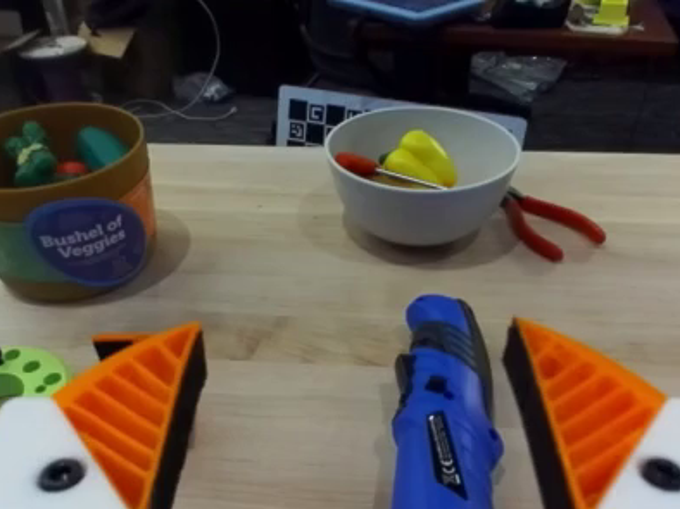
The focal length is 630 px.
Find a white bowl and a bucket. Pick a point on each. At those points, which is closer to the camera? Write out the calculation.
White bowl: at (415, 216), depth ~ 45.3 cm
Bucket: at (66, 233), depth ~ 41.0 cm
Compare the depths: 41.0 < 45.3
Closer: bucket
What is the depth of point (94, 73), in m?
3.087
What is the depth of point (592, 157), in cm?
62.4
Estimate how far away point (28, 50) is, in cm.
291.4
